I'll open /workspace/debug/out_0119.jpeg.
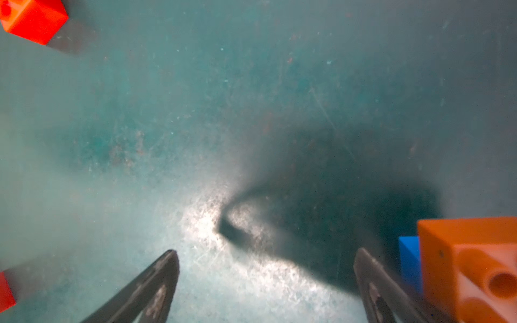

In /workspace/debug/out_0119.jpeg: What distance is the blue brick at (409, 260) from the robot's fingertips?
69 mm

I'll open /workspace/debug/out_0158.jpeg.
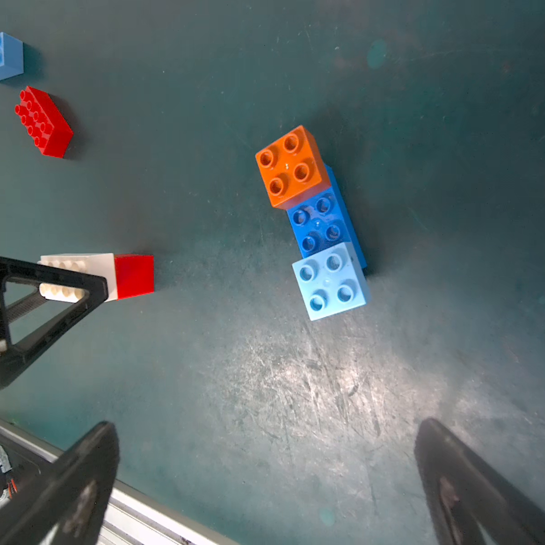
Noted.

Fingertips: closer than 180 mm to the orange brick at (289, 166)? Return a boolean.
true

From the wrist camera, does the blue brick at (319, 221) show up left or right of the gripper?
right

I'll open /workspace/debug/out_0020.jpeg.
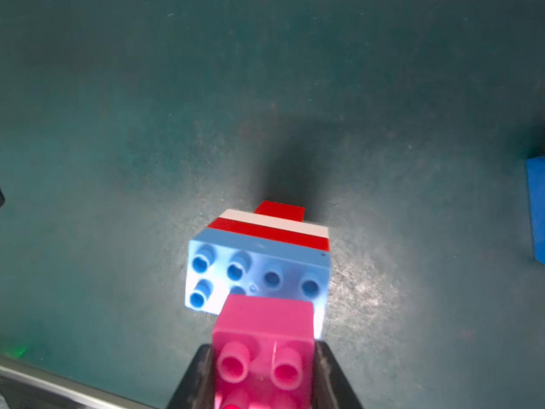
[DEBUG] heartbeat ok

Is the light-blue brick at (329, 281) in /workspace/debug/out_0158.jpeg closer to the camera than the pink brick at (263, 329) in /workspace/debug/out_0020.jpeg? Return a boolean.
false

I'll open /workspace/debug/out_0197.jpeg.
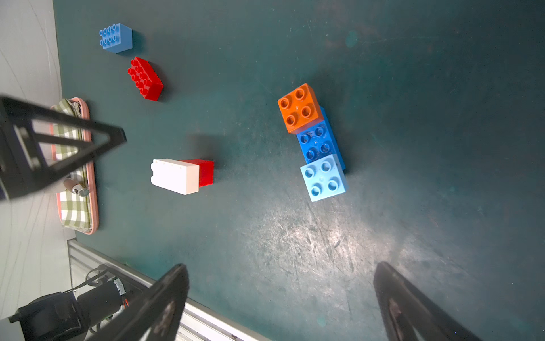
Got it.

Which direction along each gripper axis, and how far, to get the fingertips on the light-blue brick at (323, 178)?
42 mm right / 5 mm up / 85 mm forward

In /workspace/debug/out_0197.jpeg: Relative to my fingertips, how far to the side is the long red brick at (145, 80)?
213 mm left

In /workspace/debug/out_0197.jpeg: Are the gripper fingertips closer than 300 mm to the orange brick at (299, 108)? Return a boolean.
true

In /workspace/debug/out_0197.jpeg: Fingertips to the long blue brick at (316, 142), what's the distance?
127 mm

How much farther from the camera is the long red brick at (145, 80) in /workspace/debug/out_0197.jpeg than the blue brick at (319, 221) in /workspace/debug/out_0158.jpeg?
127 mm

